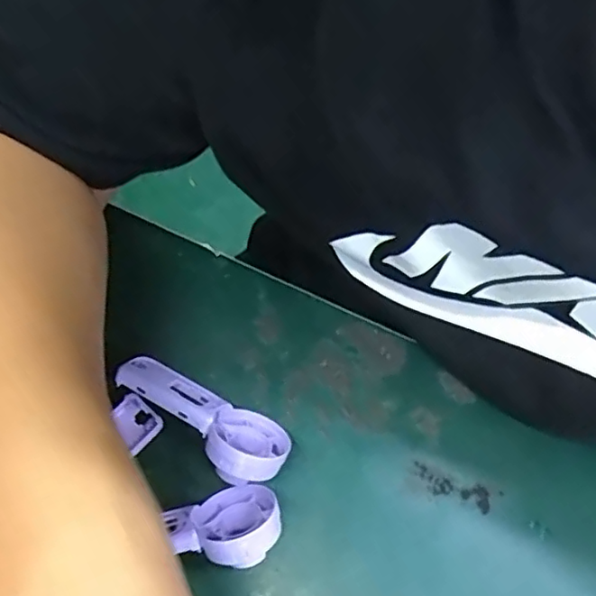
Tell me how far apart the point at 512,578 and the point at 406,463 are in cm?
7.6

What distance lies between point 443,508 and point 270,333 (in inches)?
5.08

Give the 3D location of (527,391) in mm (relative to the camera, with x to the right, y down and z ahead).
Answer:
(116, 48, 314)

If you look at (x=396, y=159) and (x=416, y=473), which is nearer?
(x=396, y=159)

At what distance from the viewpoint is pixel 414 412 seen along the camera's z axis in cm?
33.3

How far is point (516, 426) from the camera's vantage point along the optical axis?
335mm

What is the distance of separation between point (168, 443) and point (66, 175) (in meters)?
0.14

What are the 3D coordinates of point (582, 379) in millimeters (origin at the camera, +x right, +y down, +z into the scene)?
(129, 37, 282)

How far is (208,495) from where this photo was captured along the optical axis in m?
0.31

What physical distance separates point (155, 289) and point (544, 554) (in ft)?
0.81

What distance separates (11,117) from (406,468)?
24.3cm

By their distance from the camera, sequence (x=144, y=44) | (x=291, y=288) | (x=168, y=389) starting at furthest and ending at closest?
1. (x=291, y=288)
2. (x=168, y=389)
3. (x=144, y=44)

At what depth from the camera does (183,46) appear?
0.23 metres

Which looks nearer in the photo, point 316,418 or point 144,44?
point 144,44

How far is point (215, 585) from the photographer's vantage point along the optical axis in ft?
0.97

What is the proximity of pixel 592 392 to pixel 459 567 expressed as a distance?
109 mm

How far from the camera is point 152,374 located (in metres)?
0.32

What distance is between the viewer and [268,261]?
570mm

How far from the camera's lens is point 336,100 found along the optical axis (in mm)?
233

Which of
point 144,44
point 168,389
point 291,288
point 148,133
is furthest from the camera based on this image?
point 291,288

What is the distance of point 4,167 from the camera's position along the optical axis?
0.26 m

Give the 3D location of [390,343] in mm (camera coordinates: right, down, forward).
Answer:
(52, 26, 347)

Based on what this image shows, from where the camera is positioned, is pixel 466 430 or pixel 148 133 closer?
pixel 148 133
